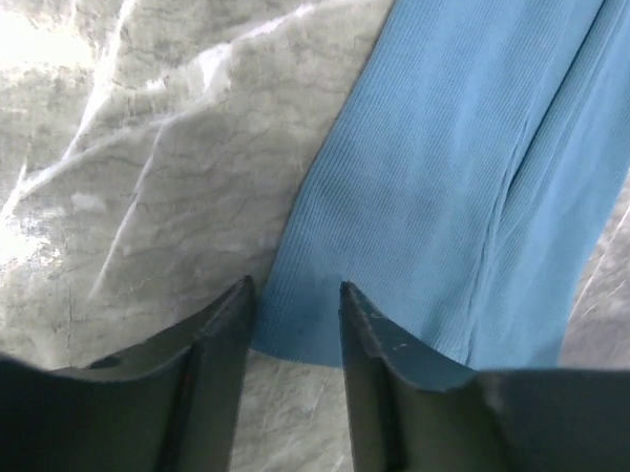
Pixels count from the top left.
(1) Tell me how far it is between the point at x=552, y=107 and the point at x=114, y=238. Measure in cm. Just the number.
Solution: 20.6
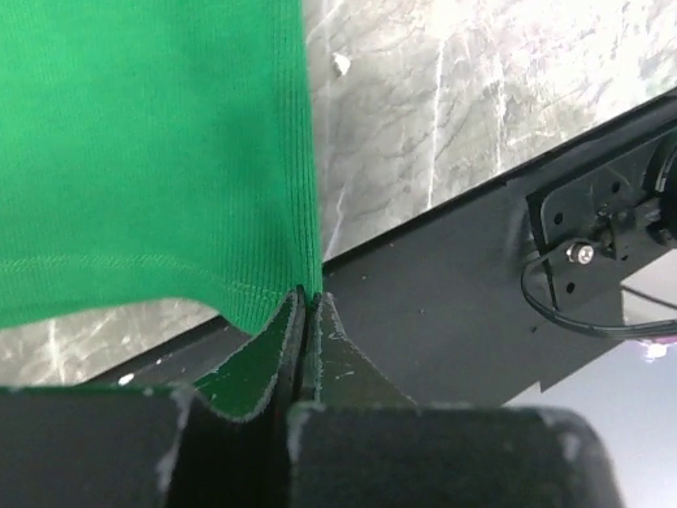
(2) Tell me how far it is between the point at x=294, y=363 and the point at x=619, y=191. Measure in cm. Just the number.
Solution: 23.4
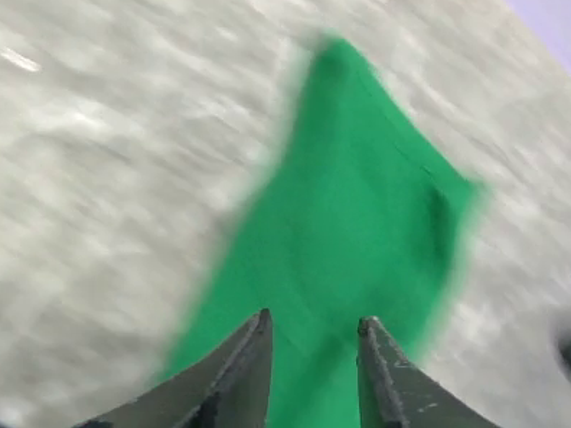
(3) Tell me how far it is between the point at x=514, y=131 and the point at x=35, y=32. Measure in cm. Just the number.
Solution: 39.5
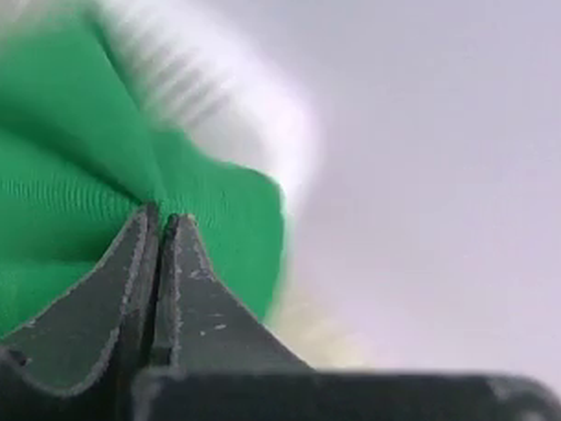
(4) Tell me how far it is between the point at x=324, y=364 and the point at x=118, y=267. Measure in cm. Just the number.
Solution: 41.9
